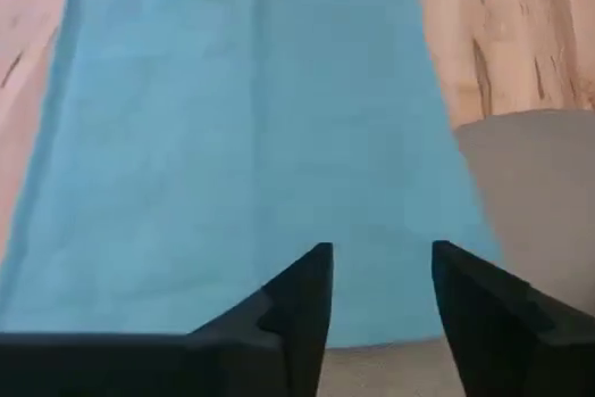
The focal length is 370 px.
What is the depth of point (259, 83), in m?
0.233
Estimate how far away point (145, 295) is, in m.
0.182
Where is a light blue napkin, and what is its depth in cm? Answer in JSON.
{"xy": [244, 141], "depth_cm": 21.7}
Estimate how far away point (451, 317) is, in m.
0.091
